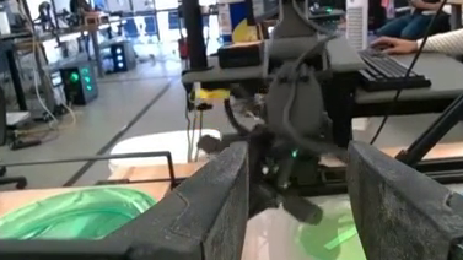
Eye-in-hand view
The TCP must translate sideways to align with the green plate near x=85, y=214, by 17.3 cm left.
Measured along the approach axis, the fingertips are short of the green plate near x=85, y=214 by 20.7 cm.
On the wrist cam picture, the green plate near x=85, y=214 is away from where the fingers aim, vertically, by 16.9 cm down.
